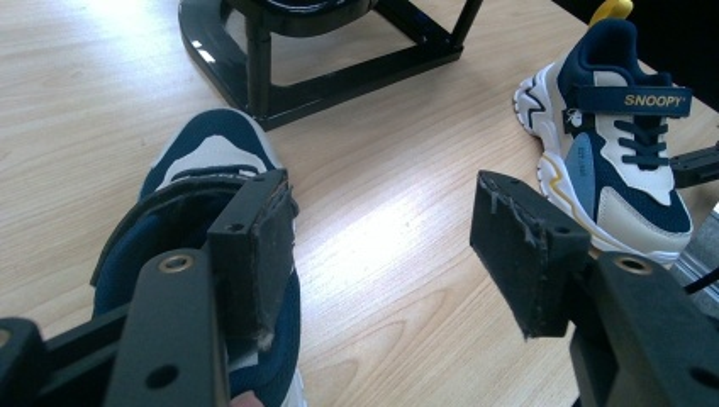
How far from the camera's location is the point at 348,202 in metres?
0.275

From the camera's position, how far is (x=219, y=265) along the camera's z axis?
76mm

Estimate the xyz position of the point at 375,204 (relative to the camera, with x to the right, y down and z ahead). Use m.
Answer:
(0.013, 0.001, 0.280)

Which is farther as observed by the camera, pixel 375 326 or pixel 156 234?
pixel 375 326

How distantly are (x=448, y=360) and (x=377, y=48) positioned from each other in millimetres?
317

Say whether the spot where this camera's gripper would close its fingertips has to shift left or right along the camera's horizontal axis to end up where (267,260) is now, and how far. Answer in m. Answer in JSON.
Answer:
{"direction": "left", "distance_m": 0.031}

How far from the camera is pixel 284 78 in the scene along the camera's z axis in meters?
0.335

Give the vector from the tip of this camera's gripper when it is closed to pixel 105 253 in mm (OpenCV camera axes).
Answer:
(-104, 17, 24)

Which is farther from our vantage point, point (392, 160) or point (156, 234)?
point (392, 160)

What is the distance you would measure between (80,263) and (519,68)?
0.464 metres

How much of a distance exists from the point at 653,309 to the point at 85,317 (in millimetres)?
243

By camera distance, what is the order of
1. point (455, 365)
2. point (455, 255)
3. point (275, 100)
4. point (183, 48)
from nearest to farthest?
1. point (455, 365)
2. point (455, 255)
3. point (275, 100)
4. point (183, 48)

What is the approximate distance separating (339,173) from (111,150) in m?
0.163

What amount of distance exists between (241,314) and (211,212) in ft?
0.273

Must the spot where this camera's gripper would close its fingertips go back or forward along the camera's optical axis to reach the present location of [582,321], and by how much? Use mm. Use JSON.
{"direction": "back", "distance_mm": 40}

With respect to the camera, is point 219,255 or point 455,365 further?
point 455,365

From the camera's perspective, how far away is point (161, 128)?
0.277 metres

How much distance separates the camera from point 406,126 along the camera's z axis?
1.103 ft

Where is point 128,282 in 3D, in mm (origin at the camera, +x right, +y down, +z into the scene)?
(-81, 28, 128)

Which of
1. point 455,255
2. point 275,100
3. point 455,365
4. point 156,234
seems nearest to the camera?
point 156,234

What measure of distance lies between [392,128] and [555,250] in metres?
0.269

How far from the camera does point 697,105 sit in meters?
0.482

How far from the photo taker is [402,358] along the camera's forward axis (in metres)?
0.220

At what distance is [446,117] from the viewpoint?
0.356m

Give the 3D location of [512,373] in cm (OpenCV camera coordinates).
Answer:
(9.7, 10.7, 23.0)

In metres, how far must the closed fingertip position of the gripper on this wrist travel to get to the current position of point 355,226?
0.155

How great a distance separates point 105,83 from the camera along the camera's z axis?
289mm
